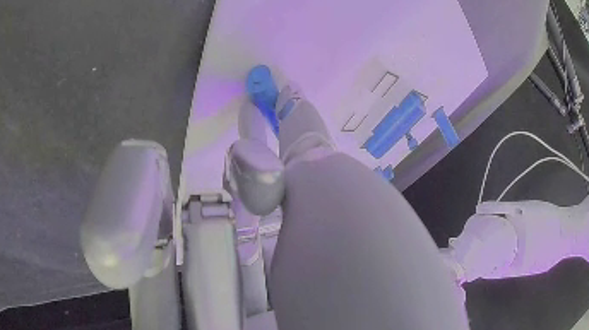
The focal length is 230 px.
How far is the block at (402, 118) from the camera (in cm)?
18.0
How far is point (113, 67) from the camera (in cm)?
7.7
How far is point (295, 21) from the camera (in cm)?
10.3
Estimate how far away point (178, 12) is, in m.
0.078
